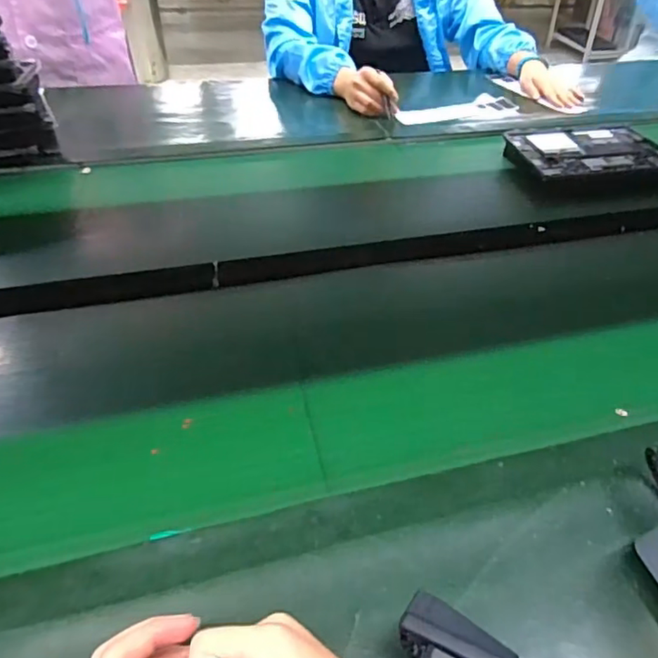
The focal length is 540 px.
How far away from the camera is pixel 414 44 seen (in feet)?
4.438

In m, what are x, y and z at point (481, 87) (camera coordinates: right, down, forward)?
(0.403, -0.626, 1.374)

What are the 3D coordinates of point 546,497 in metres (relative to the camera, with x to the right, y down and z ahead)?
(0.184, 0.140, 0.442)

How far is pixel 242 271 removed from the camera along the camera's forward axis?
2.207 feet

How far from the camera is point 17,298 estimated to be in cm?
63.8

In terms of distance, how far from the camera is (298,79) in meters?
1.145

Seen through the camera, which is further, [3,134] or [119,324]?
[3,134]

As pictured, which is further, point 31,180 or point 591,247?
point 31,180

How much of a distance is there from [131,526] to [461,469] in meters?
0.266

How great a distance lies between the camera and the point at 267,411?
0.514 metres

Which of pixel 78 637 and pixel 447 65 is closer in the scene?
pixel 78 637

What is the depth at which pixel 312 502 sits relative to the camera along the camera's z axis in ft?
1.422

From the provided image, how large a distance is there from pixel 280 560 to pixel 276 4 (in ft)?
3.939

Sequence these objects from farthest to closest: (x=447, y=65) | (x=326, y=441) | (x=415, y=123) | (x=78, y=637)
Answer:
1. (x=447, y=65)
2. (x=415, y=123)
3. (x=326, y=441)
4. (x=78, y=637)

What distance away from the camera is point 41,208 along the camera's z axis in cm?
82.0

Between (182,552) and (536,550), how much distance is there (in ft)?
0.882

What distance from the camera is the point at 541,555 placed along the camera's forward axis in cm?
41.1

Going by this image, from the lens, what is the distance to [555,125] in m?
0.977

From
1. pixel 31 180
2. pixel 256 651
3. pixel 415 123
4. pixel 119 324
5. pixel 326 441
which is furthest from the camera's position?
pixel 415 123

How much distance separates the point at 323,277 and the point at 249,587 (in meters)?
0.390

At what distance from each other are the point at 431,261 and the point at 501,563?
1.336ft

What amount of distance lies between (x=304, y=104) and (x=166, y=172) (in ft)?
1.329

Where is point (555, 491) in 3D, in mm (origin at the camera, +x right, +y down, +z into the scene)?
(193, 136, 446)
